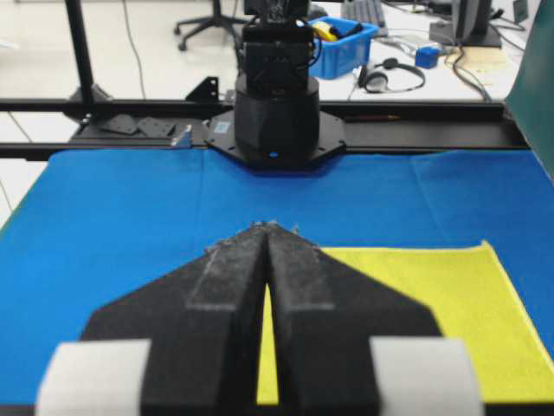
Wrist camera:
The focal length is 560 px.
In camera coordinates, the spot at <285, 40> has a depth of 0.652 meters.
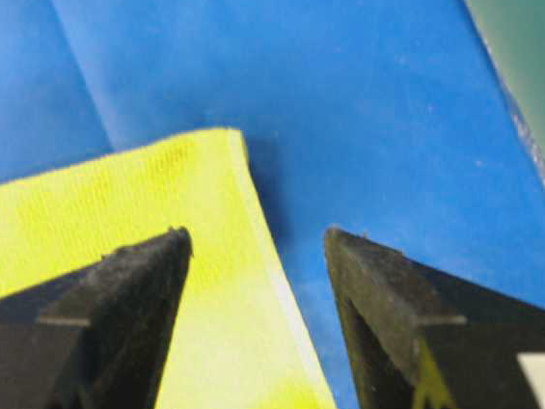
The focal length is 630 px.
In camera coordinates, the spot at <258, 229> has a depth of 0.249 meters.
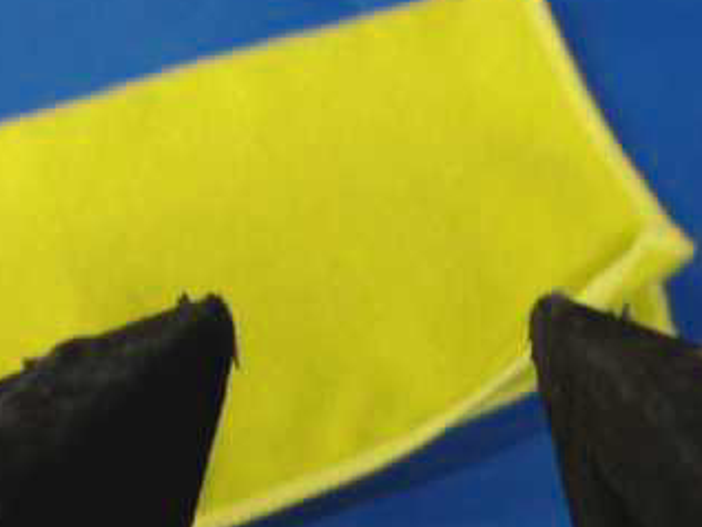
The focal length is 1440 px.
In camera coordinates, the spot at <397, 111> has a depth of 0.424 meters.
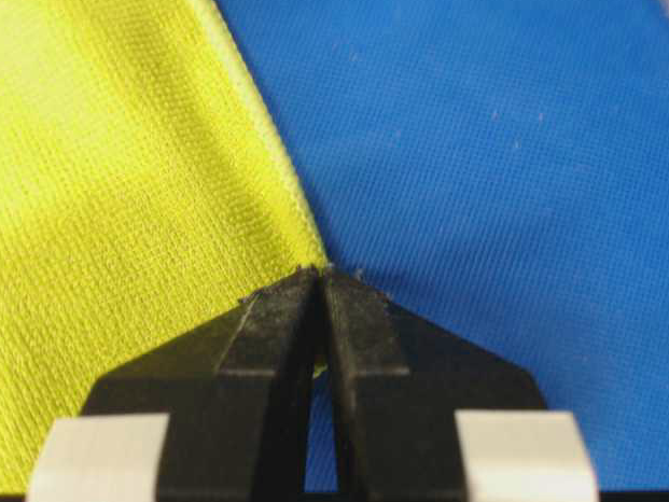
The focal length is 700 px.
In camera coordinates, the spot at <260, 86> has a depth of 0.175 meters.
